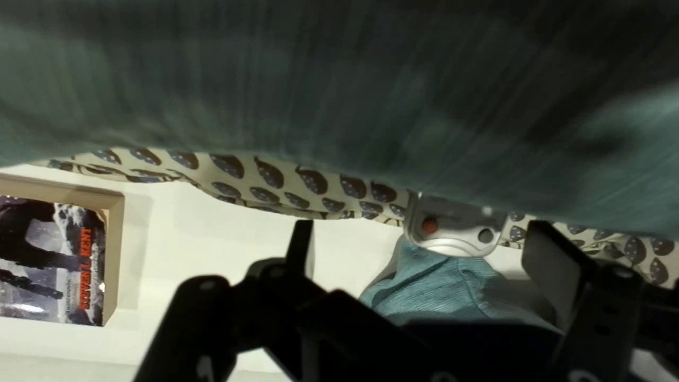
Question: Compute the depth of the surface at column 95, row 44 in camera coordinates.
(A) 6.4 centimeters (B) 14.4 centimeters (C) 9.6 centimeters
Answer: (A) 6.4 centimeters

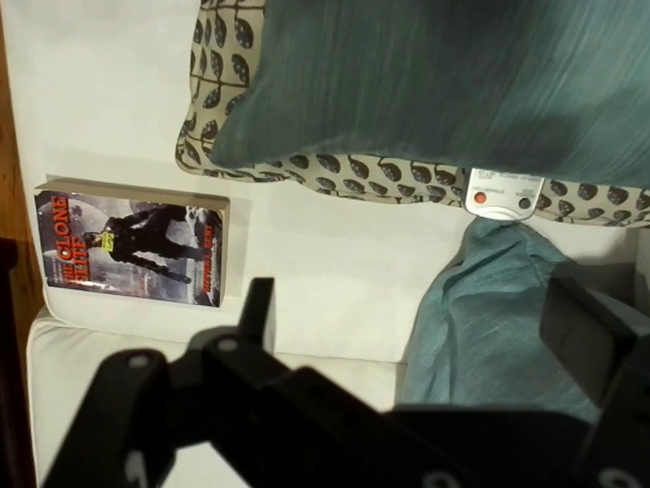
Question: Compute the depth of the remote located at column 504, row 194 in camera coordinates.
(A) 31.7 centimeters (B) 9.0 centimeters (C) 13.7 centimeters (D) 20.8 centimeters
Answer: (A) 31.7 centimeters

